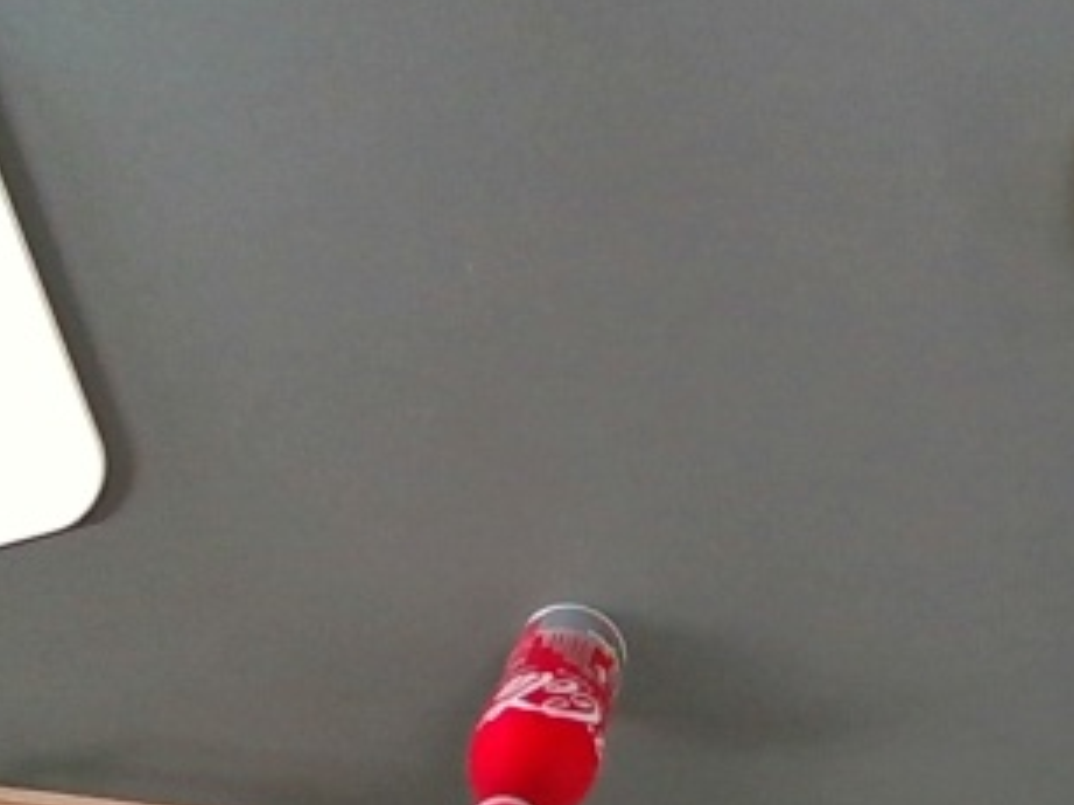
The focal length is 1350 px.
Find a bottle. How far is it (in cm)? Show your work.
Position in the image: (537, 747)
Edge pixels: (472, 729), (598, 771)
Span in pixels = √((598 - 472)² + (771 - 729)²) = 133 px
Physical span ≈ 5.3 cm
Distance from the camera = focal length × physical span / span in pixels = 1350 × 5.3 / 133 = 53.8 cm
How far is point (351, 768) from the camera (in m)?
0.65
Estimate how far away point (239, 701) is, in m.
0.65
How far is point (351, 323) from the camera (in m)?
0.60
